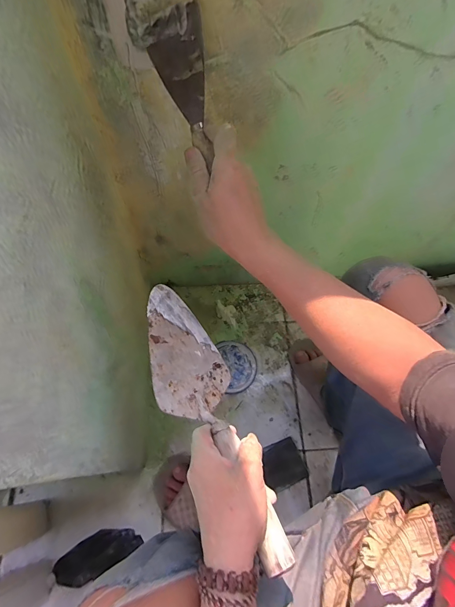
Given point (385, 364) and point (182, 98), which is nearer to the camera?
point (385, 364)

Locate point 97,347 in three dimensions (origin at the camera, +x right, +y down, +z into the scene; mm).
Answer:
(-164, 55, 418)

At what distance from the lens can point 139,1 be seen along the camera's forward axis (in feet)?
1.106

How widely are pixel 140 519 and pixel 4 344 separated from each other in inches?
23.18

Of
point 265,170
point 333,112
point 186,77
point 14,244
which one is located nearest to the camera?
point 14,244

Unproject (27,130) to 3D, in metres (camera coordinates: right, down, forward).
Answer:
(-0.161, -0.139, 0.266)

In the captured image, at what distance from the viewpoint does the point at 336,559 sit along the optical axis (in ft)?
1.136

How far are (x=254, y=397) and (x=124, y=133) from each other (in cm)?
58.0

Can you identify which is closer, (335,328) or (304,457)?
(335,328)

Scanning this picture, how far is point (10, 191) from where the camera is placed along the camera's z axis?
23.8cm

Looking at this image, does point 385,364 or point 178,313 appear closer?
point 385,364

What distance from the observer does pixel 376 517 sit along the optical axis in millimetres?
329

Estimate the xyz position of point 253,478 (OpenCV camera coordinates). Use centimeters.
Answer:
(2.2, 14.8, 28.0)

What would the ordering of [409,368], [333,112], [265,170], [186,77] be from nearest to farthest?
[409,368] < [186,77] < [333,112] < [265,170]

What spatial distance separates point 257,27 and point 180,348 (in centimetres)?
37.2

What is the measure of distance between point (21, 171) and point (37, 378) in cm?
16.2

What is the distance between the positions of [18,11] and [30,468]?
354 millimetres

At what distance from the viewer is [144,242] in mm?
683

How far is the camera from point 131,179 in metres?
0.538

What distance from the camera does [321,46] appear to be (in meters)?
0.389

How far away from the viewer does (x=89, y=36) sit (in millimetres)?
361

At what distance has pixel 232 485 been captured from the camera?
0.902ft

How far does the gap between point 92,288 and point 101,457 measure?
20.9cm
